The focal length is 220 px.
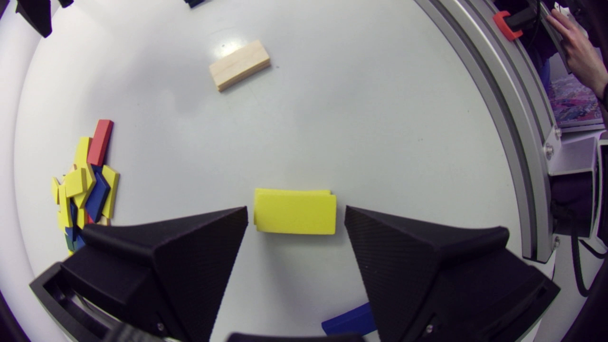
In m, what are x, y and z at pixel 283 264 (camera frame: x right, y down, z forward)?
(-0.007, 0.068, 0.122)

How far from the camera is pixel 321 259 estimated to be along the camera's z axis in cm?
12.1

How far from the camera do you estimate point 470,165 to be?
12.3 centimetres

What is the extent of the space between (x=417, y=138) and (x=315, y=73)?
0.264 ft

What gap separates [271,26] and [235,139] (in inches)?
3.56

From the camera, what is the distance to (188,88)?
139mm

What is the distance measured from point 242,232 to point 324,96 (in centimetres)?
9.6

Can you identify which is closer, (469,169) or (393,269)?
(393,269)

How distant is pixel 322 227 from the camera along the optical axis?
114 mm

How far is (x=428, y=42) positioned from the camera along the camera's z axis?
13.6cm

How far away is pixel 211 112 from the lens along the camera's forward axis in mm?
136

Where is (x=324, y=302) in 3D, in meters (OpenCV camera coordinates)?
(0.020, 0.097, 0.117)

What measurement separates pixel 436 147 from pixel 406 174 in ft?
0.104

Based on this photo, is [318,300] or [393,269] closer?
[393,269]

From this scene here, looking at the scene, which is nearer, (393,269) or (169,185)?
(393,269)

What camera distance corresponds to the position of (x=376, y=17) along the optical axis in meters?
0.140

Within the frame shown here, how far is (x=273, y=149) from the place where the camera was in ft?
0.429

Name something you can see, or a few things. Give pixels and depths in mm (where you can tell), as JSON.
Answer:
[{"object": "blue brick", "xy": [348, 320], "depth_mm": 107}, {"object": "red brick", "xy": [99, 141]}]
